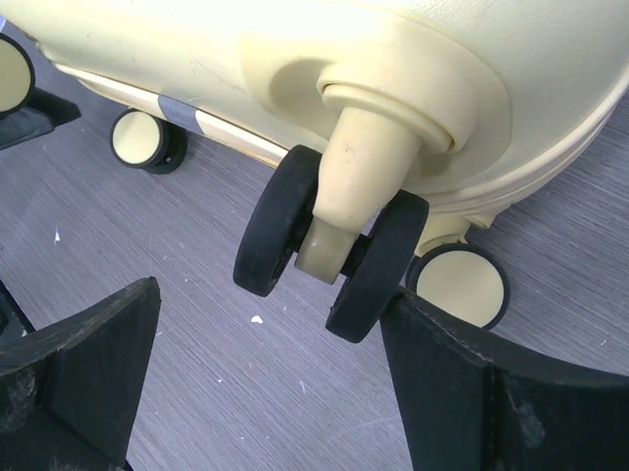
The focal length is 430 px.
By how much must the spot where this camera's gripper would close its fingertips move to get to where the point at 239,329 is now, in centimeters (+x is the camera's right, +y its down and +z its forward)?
(-4.7, 5.9, 20.6)

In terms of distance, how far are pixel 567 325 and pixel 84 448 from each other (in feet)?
0.894

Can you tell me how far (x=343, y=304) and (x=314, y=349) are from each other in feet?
0.687

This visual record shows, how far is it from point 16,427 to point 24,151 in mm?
567

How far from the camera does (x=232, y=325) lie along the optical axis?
357 millimetres

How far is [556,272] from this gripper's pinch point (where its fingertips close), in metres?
0.209

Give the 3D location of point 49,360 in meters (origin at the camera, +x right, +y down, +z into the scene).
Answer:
(-0.050, 0.024, 0.075)

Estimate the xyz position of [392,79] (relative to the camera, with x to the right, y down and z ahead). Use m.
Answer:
(0.019, -0.038, 0.106)

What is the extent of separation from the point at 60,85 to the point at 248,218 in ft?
1.088

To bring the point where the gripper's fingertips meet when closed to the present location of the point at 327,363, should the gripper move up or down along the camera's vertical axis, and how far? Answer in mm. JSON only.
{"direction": "down", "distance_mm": 77}

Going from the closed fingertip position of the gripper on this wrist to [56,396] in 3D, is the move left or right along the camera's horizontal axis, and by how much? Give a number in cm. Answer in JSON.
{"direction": "left", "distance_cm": 3.3}

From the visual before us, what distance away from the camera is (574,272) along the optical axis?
0.272 meters

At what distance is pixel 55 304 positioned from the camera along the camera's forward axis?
0.445 metres

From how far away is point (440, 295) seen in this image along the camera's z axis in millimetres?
260

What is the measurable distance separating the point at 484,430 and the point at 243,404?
0.297 m

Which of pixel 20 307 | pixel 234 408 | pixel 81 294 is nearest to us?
pixel 234 408

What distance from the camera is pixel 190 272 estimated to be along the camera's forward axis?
38.1 cm

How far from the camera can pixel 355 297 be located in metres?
0.126

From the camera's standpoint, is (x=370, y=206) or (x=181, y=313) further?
(x=181, y=313)

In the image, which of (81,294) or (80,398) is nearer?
(80,398)

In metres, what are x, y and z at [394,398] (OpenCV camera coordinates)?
(0.055, 0.114, 0.300)

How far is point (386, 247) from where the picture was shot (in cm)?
12.4

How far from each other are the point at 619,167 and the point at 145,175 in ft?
1.262

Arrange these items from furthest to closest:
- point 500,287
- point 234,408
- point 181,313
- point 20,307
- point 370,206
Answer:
point 20,307 → point 181,313 → point 234,408 → point 500,287 → point 370,206

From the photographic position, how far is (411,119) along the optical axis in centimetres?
11.0

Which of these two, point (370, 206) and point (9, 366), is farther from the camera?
point (370, 206)

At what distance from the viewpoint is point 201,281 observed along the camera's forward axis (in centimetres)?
37.5
